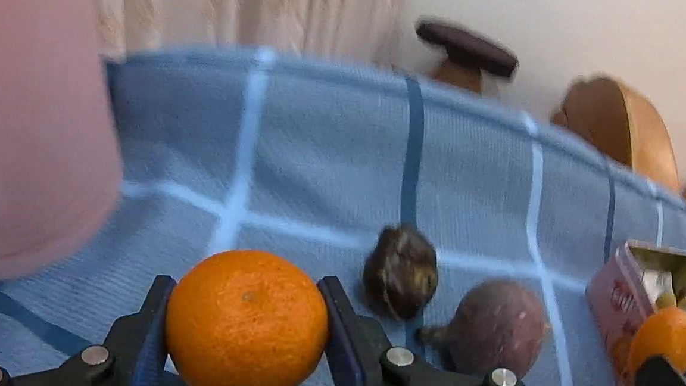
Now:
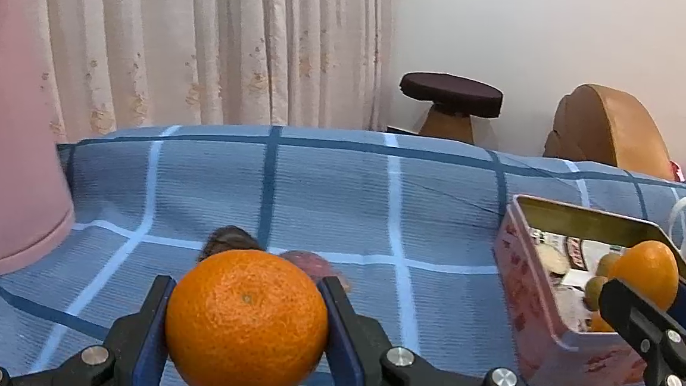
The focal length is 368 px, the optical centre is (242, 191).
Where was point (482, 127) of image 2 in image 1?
[489, 86]
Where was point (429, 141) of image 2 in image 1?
[555, 134]
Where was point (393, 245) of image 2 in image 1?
[533, 252]
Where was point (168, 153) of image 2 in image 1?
[278, 95]
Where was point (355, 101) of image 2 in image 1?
[367, 37]
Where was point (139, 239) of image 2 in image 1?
[237, 220]
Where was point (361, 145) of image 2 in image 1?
[505, 126]
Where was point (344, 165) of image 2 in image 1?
[494, 148]
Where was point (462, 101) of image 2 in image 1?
[477, 57]
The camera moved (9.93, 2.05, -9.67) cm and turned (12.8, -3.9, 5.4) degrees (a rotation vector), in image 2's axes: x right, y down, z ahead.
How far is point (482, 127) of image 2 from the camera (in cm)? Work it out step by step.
In image 1: (489, 86)
Lens distortion: too large to triangulate
Depth ≈ 209.8 cm
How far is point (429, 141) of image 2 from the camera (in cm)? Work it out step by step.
In image 1: (555, 134)
Lens distortion: too large to triangulate
Depth ≈ 30.0 cm
